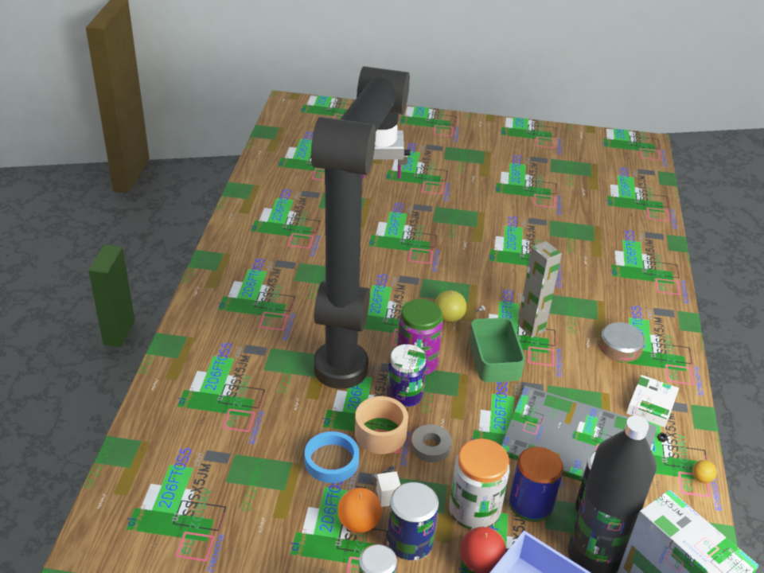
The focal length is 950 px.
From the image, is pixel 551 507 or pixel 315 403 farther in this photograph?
pixel 315 403

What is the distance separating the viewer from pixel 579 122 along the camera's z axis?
13.238ft

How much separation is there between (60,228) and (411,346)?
6.994ft

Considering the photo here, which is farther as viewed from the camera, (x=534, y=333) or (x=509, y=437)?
(x=534, y=333)

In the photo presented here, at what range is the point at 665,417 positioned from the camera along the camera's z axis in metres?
1.724

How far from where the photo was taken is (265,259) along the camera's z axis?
205.7 centimetres

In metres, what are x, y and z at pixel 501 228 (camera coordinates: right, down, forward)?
(0.275, -0.134, 2.184)

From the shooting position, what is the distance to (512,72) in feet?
12.542

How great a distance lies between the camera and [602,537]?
4.691ft

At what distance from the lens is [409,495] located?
146.2 cm

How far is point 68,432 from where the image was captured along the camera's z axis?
272.1 cm

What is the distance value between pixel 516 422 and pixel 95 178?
2.483 meters

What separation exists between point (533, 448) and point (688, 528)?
11.32 inches

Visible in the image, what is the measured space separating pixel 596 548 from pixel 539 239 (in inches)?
34.17

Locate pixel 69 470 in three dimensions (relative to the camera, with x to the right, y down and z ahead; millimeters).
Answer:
(-860, 507, 2618)

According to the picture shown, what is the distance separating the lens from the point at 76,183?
3.659 m

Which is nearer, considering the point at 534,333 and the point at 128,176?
the point at 534,333
